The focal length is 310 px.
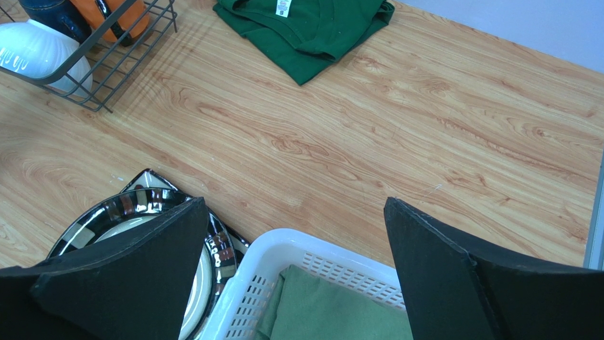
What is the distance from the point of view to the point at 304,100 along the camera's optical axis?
465 mm

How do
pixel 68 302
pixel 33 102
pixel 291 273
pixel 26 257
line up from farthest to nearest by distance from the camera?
pixel 33 102 > pixel 26 257 > pixel 291 273 > pixel 68 302

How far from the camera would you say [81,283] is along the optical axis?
2.53 inches

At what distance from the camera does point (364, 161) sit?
0.429 m

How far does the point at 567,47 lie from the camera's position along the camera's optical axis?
1.575 feet

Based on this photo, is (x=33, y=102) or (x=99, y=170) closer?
(x=99, y=170)

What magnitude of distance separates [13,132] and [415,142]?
588 mm

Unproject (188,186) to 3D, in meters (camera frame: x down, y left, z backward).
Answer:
(0.022, 0.153, -0.415)

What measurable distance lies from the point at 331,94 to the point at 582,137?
0.367 metres

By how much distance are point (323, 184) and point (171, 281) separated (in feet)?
1.045

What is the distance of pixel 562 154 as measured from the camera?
435 millimetres

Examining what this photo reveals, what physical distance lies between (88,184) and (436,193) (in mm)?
474

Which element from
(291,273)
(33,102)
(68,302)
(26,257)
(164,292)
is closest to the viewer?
(68,302)

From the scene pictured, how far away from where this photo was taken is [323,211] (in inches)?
15.85

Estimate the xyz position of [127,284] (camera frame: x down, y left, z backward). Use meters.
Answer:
(0.030, 0.047, -0.081)

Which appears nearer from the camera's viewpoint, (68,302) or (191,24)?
(68,302)

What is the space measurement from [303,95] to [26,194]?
1.344 ft

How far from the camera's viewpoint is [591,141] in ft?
1.455

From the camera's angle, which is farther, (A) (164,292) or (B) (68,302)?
(A) (164,292)

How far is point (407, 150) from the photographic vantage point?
1.430ft

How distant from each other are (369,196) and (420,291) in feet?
1.012

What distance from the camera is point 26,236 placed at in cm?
38.8

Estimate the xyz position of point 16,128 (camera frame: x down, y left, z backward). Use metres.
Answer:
(-0.061, 0.424, -0.446)
